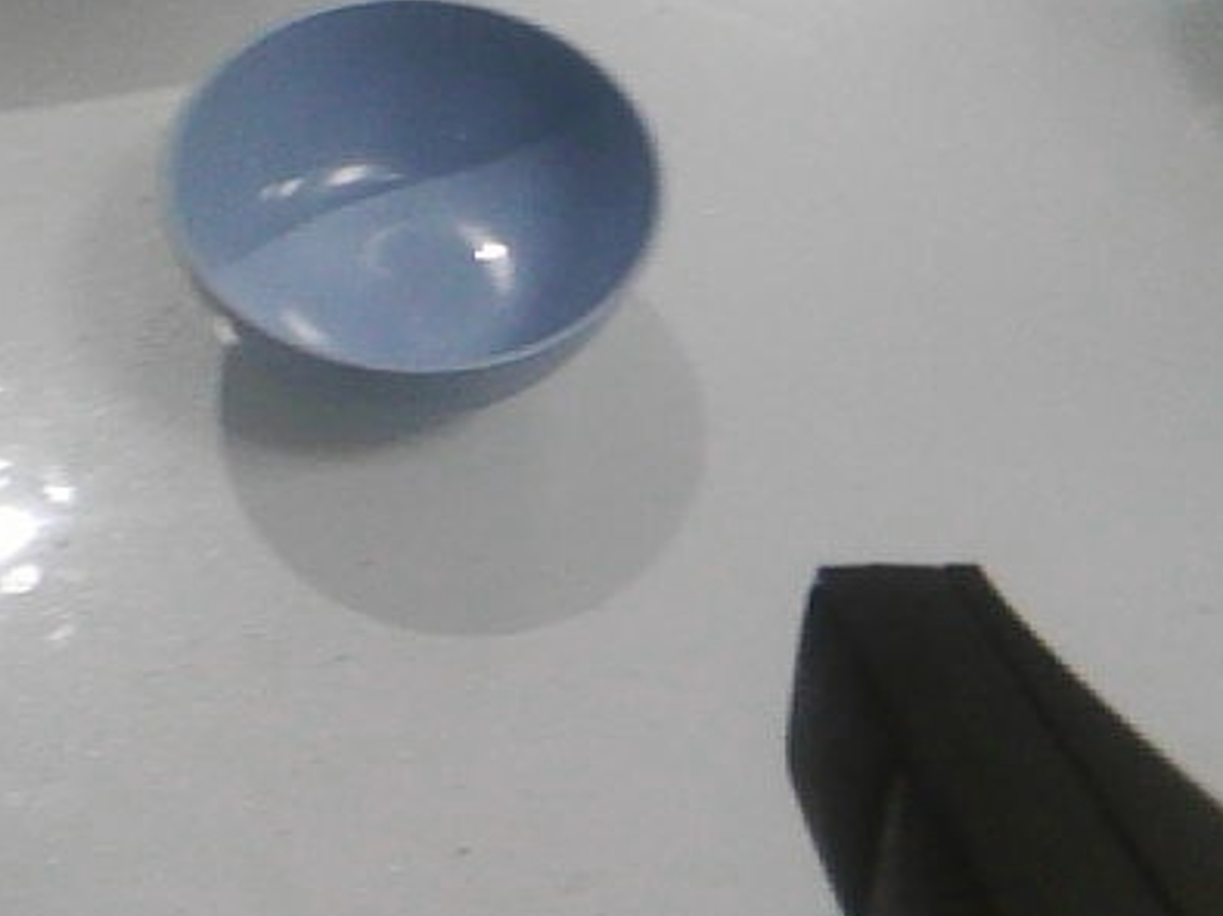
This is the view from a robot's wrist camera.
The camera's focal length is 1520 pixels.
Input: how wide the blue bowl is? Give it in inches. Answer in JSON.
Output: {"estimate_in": 5.1}
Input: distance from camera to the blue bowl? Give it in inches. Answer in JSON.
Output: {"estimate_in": 18.2}
